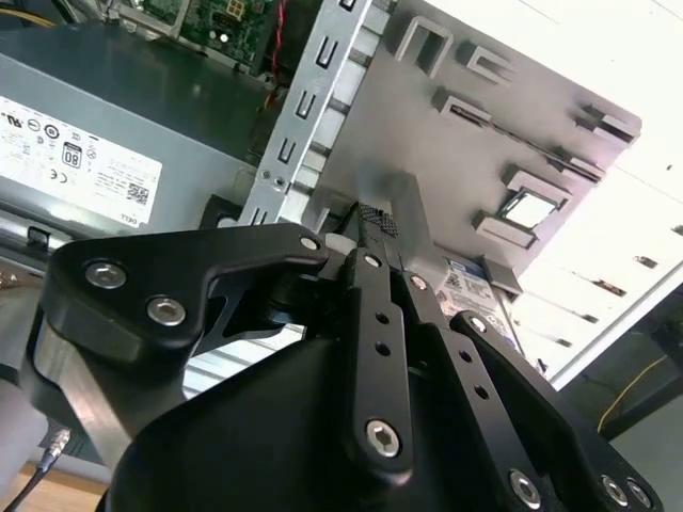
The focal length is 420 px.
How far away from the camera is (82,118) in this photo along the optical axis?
0.20 m

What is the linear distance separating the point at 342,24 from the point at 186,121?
0.10 meters

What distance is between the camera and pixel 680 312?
142.5 cm

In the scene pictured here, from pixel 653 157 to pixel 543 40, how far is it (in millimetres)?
145

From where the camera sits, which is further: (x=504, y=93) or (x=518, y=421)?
(x=504, y=93)

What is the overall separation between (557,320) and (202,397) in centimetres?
46.3

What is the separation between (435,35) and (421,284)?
0.712 ft

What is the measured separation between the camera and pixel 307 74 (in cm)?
16.7

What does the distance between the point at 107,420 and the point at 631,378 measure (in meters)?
2.01

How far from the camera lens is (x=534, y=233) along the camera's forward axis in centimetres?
38.3

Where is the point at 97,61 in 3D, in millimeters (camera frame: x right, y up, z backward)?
(-128, 101, -220)

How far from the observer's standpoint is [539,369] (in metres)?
0.48

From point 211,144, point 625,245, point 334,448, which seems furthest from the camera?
point 625,245

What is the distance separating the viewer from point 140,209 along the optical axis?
219mm

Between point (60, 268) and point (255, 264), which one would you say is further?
point (255, 264)

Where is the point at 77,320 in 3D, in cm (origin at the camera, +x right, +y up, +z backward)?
(-4.3, -1.1, -6.9)

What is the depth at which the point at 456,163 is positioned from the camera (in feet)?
1.17

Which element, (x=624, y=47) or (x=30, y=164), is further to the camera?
(x=624, y=47)

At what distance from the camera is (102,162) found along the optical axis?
0.21 metres

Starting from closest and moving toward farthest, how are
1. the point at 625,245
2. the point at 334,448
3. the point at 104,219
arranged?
the point at 334,448 → the point at 104,219 → the point at 625,245

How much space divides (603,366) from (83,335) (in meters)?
1.90

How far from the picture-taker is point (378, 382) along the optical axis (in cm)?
7.6

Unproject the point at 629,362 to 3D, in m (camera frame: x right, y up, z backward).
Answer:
(1.097, -0.416, -1.587)
